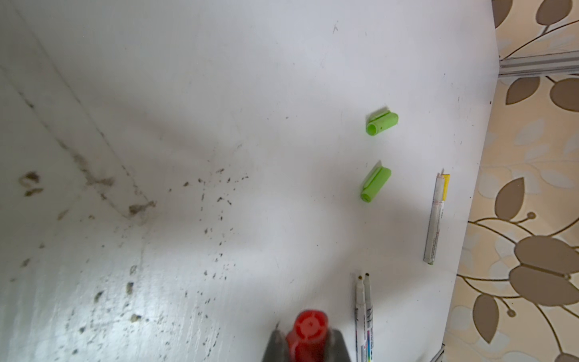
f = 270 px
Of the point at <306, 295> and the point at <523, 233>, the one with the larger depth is the point at <523, 233>.
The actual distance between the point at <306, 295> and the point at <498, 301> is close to 68 centimeters.
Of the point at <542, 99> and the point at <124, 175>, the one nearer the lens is the point at <124, 175>.
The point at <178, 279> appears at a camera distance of 13 centimeters.
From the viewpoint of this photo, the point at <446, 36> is 34 centimeters away.
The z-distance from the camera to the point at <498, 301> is 61 centimeters.
